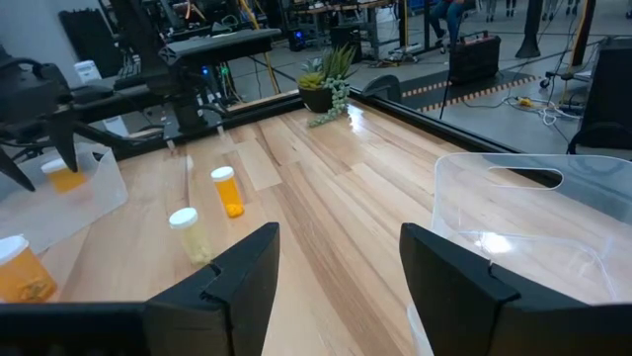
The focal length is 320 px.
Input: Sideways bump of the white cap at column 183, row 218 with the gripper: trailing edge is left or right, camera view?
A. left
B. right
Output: B
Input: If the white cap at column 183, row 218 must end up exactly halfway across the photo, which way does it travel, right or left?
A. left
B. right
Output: B
